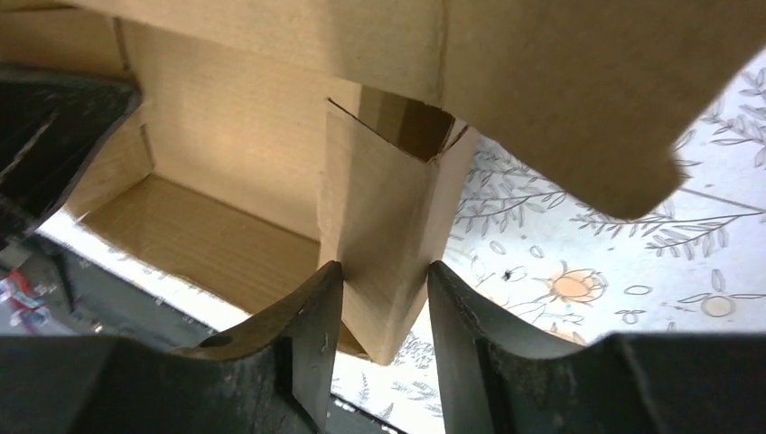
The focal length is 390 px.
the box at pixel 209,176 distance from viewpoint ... 206 millimeters
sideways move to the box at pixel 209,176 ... left 93 millimeters
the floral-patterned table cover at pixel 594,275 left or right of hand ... right
